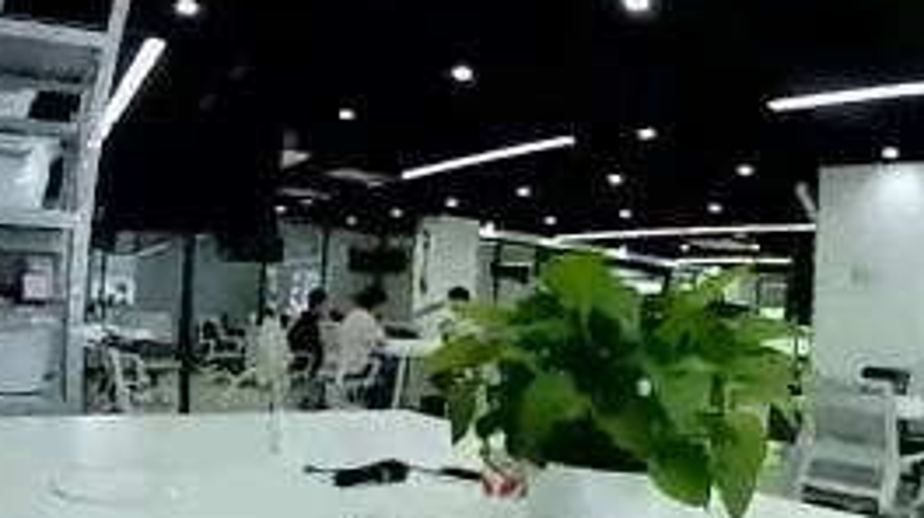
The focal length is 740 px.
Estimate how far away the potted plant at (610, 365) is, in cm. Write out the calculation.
Actual size ≈ 25.4 cm
Endpoints: (550, 257), (686, 502)
Size in pixels = sqrt((686 - 550)^2 + (502 - 257)^2) = 280 px
Distance = focal length * actual size / size in pixels = 740 * 25.4 / 280 = 67.1 cm
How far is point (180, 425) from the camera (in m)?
1.426
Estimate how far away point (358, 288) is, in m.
5.369
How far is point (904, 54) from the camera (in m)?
3.548
